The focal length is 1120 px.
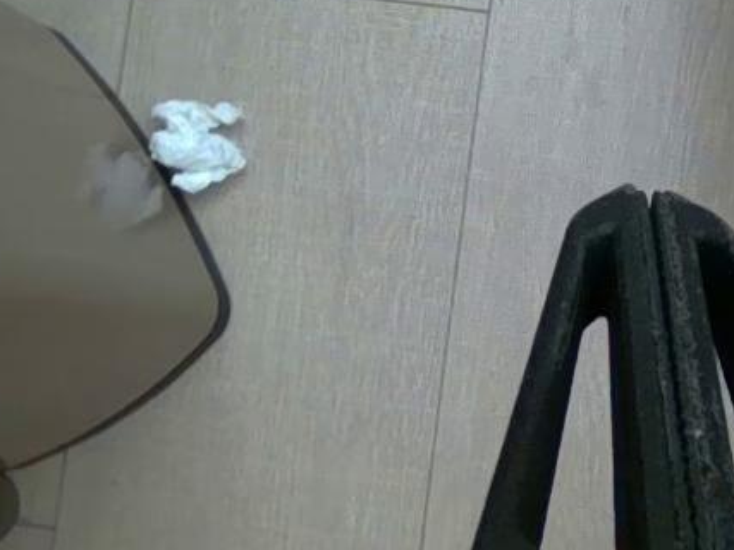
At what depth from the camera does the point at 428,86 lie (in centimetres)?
63.6

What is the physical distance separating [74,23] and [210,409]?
236 millimetres

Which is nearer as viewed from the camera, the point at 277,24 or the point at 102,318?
the point at 102,318

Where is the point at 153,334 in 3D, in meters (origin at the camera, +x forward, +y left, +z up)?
(0.572, 0.102, -0.029)

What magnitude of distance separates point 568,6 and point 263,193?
0.20m

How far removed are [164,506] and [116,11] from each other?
284 millimetres

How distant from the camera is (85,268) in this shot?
49.1cm

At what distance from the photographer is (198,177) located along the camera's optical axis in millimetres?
641

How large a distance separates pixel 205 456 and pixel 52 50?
0.23m

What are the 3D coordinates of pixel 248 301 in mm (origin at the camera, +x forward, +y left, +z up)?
(650, 64, -15)

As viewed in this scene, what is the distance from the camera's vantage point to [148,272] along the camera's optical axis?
0.55 meters

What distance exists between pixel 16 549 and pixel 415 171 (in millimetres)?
311

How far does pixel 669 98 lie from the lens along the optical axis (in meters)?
0.61

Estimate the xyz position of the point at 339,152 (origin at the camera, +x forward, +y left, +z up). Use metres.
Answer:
(0.644, 0.014, 0.070)

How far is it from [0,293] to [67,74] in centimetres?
22.2

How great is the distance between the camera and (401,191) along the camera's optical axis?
636mm

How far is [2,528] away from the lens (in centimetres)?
67.3

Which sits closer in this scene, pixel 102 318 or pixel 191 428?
pixel 102 318

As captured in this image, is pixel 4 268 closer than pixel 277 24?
Yes

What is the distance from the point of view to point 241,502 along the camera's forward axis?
0.65 metres

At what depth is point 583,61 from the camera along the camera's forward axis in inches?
24.36
